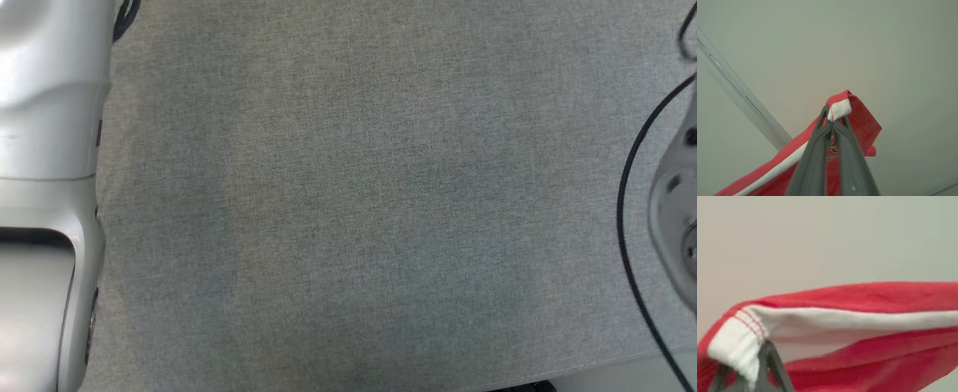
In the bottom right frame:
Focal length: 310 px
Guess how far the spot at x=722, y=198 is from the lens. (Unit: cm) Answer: 35.6
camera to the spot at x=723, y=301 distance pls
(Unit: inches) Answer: 14.9
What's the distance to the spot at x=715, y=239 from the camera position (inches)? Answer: 14.1
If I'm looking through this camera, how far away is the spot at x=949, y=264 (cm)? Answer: 67.0
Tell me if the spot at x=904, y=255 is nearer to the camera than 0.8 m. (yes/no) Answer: yes
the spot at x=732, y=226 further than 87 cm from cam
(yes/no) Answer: no
